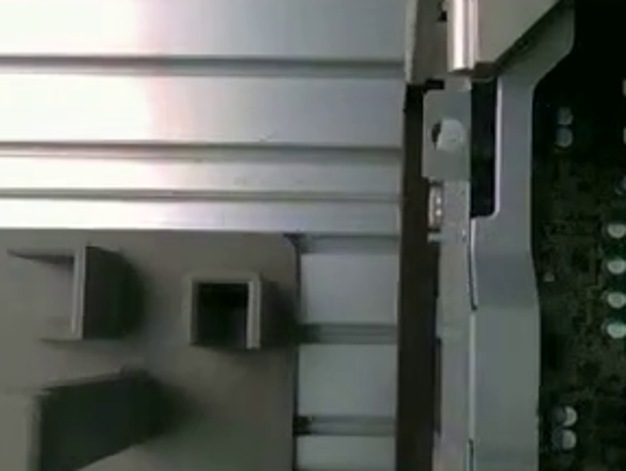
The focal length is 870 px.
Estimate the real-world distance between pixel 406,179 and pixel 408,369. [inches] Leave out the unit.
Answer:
3.1
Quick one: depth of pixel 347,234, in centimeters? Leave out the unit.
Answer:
38.6
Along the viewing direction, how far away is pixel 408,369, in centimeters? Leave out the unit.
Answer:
35.9
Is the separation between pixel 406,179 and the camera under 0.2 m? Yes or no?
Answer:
No.
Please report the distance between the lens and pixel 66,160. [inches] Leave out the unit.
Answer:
15.7
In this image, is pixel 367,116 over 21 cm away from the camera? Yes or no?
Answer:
Yes.
